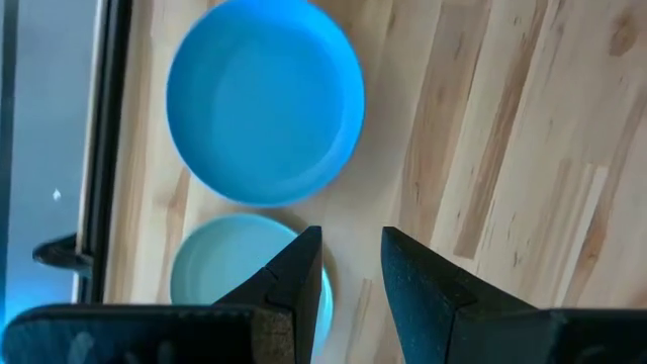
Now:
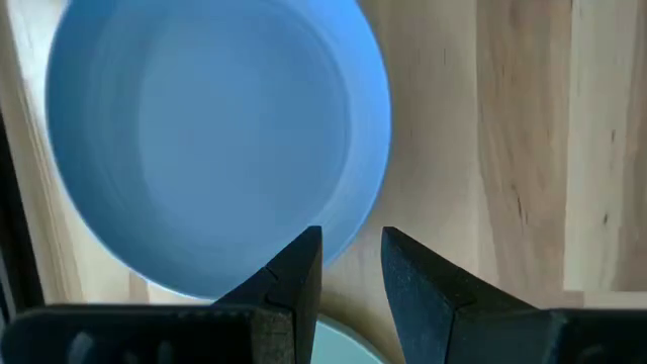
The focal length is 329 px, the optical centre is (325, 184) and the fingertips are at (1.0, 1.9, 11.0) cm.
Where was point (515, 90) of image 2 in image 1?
[431, 134]
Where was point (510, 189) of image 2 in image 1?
[415, 186]
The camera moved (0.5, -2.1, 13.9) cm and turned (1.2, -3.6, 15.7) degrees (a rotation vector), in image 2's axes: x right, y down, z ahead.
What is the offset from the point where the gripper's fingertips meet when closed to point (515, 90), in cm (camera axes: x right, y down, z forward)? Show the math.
Match in image 1: (431, 134)
Lens distortion: small
Without the rotation = (431, 134) rotated by (-1.2, 3.6, -15.7) degrees = (437, 110)
Shift in x = 437 - 515 = -78 px
Pixels from centre = 437 - 325 = 112 px
Depth = (focal length · move right - pixels from centre · move ahead) / shift = (329 · 0.5 - 112 · 13.9) / (-78) = (164.5 - 1556.8) / (-78) = -1392.3 / (-78) = 17.8 cm
Right of the camera = (x - centre x) · depth / focal length = (515 - 325) · 17.8 / 329 = 10.3 cm
Down from the camera = (y - centre y) · depth / focal length = (90 - 184) · 17.8 / 329 = -5.1 cm
Offset = (right, down, depth) - fingertips = (10.3, -5.1, 17.8) - (1.0, 1.9, 11.0) = (9.3, -7.0, 6.8) cm
Is that point where the fingertips would close? no
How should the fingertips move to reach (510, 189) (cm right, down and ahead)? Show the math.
Match in image 1: (415, 186)
Lens distortion: small
Without the rotation = (415, 186) rotated by (-1.2, 3.6, -15.7) degrees = (435, 165)
Shift in x = 435 - 510 = -75 px
Pixels from centre = 435 - 325 = 110 px
Depth = (focal length · move right - pixels from centre · move ahead) / shift = (329 · 0.5 - 110 · 13.9) / (-75) = (164.5 - 1529) / (-75) = -1364.5 / (-75) = 18.2 cm
Right of the camera = (x - centre x) · depth / focal length = (510 - 325) · 18.2 / 329 = 10.2 cm
Down from the camera = (y - centre y) · depth / focal length = (189 - 184) · 18.2 / 329 = 0.3 cm
Offset = (right, down, depth) - fingertips = (10.2, 0.3, 18.2) - (1.0, 1.9, 11.0) = (9.2, -1.6, 7.2) cm
Is that point where the fingertips would close? no
